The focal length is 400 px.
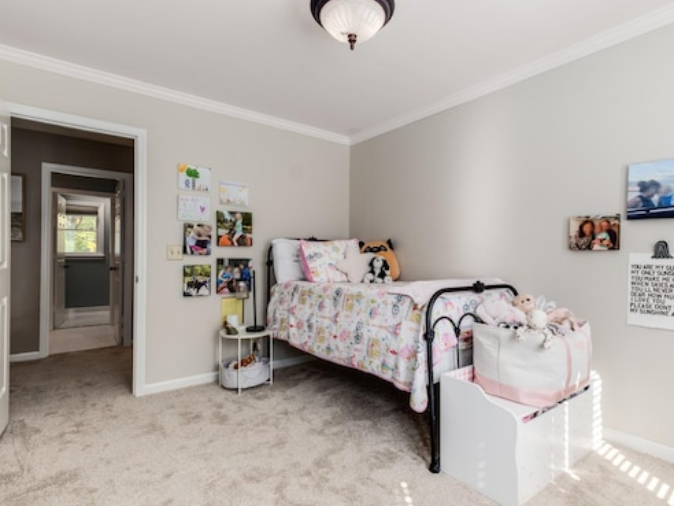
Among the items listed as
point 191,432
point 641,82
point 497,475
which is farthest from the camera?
point 191,432

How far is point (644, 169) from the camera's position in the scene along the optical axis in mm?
2057

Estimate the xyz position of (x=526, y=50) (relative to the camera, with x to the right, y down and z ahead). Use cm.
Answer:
(120, -127, 244)

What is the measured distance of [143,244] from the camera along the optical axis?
10.5 ft

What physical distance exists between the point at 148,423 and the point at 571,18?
3.48 meters

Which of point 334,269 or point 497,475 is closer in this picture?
point 497,475

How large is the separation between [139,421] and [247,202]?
6.27 feet

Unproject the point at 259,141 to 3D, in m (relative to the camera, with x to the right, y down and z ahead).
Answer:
(-0.71, -1.03, 3.77)

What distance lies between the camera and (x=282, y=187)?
3.91 meters

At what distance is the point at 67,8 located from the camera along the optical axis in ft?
7.39

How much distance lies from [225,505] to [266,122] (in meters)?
3.09

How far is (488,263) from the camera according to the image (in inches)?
114

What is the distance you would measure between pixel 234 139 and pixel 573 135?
2696mm

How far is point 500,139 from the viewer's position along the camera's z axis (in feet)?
9.22

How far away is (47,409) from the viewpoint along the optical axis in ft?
9.55

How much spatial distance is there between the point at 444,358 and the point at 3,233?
2681mm

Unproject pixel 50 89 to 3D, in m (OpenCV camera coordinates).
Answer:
(-1.96, -1.12, 2.89)

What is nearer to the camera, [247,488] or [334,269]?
[247,488]

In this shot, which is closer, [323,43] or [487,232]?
[323,43]

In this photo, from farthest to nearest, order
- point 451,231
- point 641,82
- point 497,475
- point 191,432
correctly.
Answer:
1. point 451,231
2. point 191,432
3. point 641,82
4. point 497,475

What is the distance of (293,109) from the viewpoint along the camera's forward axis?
3.58m

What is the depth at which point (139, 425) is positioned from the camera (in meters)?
2.60

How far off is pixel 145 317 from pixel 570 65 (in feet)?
11.4
